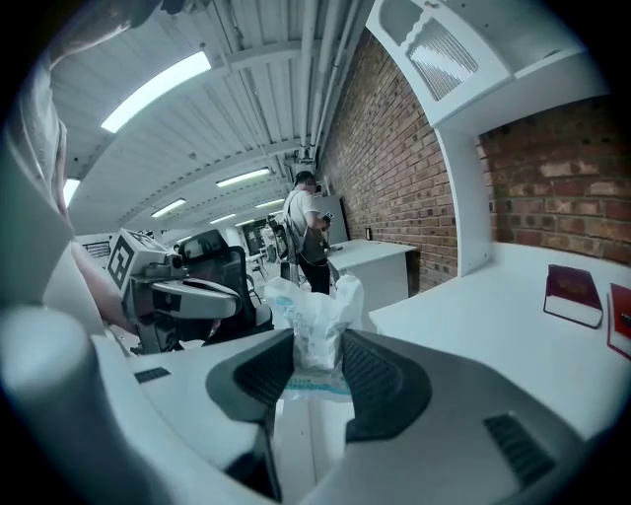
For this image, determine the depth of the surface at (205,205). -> ~3.63 metres
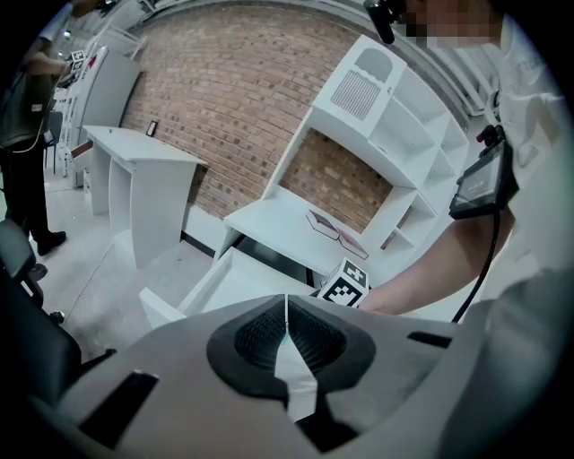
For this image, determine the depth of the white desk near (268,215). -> ~0.51 metres
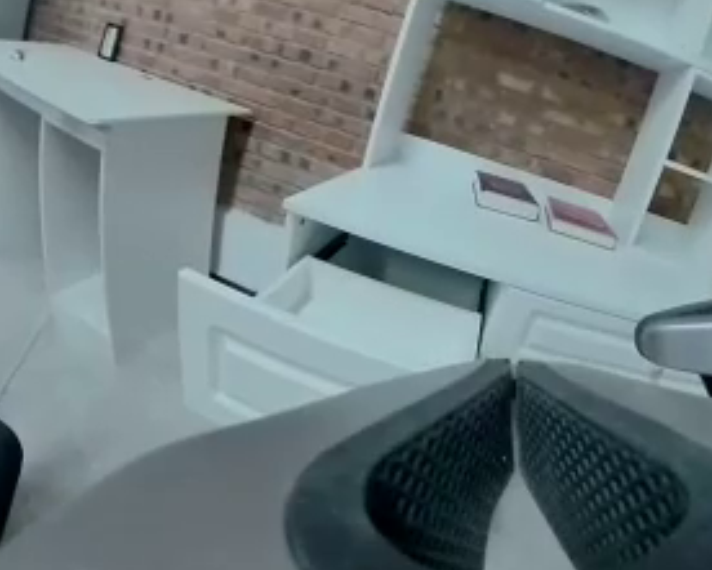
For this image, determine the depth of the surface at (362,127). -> ~1.23 metres
